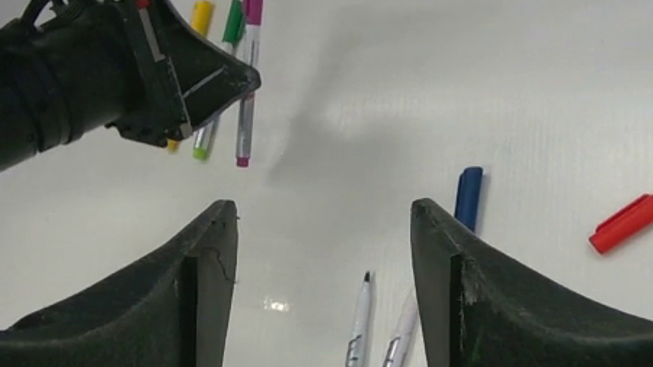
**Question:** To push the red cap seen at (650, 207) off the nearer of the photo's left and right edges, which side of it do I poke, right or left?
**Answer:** left

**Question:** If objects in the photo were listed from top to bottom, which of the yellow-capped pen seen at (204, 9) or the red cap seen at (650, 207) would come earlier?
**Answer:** the yellow-capped pen

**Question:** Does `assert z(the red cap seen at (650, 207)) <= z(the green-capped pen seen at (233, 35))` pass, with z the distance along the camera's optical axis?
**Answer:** yes

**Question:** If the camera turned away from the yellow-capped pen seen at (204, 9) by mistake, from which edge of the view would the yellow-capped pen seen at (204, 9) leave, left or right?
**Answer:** left

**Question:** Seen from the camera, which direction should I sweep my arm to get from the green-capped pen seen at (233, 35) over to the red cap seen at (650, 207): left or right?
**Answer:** right

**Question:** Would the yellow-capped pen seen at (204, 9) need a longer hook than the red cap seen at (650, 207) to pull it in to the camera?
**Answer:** yes

